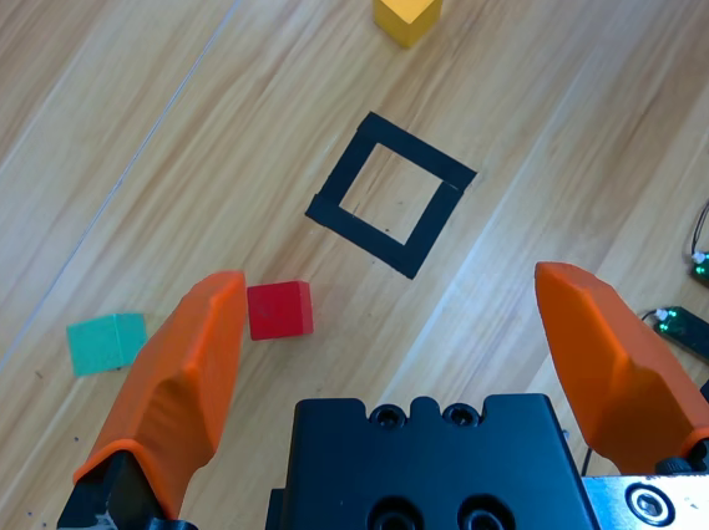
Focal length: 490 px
I'd like to know the distance between the green cube at column 105, row 341 and the red cube at column 279, row 311. Answer in mm.

~135 mm

What distance is the red cube at column 279, row 311 from the camera at? Answer in mm.

~358 mm

Quick sanity check: the green cube at column 105, row 341 more than 300 mm out from the camera?

yes

Camera distance of the point at column 278, row 101? Answer in mm.

~415 mm

From where this photo was taken, how far away is the point at column 253, row 235? Answer in mm.

~407 mm

Could you work out the distance between the point at column 410, row 259 and the point at column 150, row 40? Answer in mm.

~302 mm

Estimate depth: the point at column 327, row 278. Answer in mm.

~398 mm

Estimate how far the point at column 253, row 235 lies from the point at column 54, row 401 in the physical scene. Answer in mm.

~217 mm

